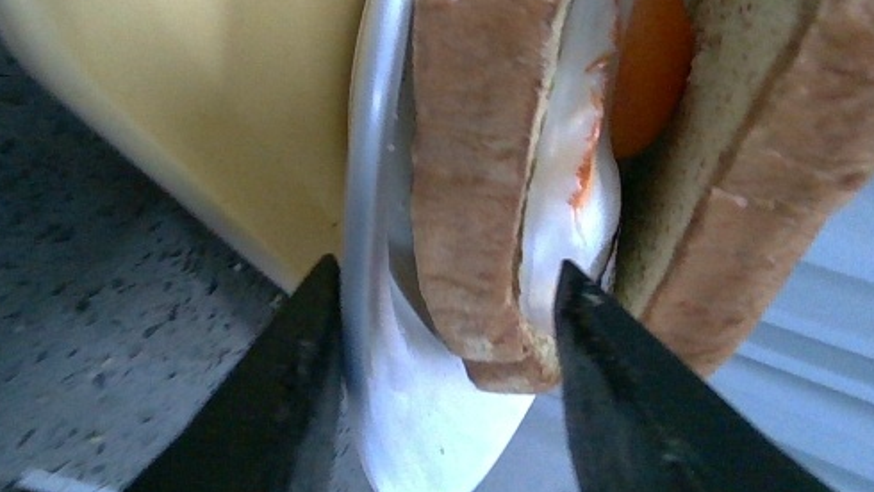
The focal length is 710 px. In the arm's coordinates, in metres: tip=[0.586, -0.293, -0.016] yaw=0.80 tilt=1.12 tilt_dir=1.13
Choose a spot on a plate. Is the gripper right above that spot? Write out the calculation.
Plate: at (425, 459)
Where the gripper would land: (447, 281)
Gap right in the picture ≈ 0.014 m, ignoring height (the point only appears left of the landing spot because of the viewpoint)
Gap up in the picture ≈ -0.042 m
Picture right, in the arm's axes = (cos(yaw), sin(yaw)) = (cos(0.80), sin(0.80)) = (0.697, 0.717)
Picture up, in the arm's axes = (-sin(yaw), cos(yaw)) = (-0.717, 0.697)
Move = gap right * picture right + gap up * picture up = 0.014 * (0.697, 0.717) + (-0.042) * (-0.717, 0.697) = (0.040, -0.019) m
Target = tip + move = (0.586, -0.293) + (0.040, -0.019) = (0.626, -0.312) m
Length of the move = sqrt(0.040^2 + (-0.019)^2) = 0.044 m
Lined up (within 0.02 m)? 0.044 >= 0.02, so no
